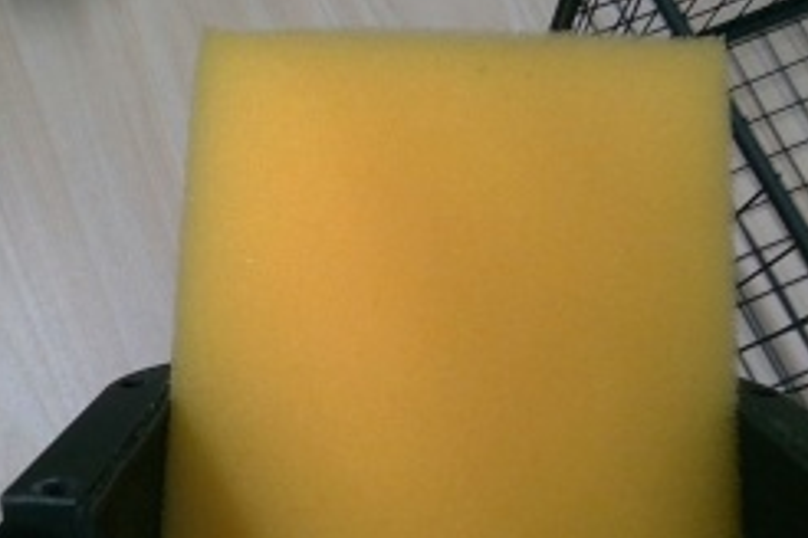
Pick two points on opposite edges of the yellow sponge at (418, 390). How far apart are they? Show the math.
Physical span: about 6.6 cm
Edge pixels: (172, 390), (730, 390)
Span in the image = 730 - 172 = 558 px
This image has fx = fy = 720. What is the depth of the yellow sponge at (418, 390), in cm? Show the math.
Depth = focal length * physical span / span in the image = 720 * 6.6 / 558 = 8.5 cm
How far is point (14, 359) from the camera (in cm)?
21.5
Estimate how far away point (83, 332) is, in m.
0.22
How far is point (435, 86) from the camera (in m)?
0.09
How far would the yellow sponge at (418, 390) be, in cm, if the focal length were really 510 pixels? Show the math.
Depth = focal length * physical span / span in the image = 510 * 6.6 / 558 = 6.0 cm
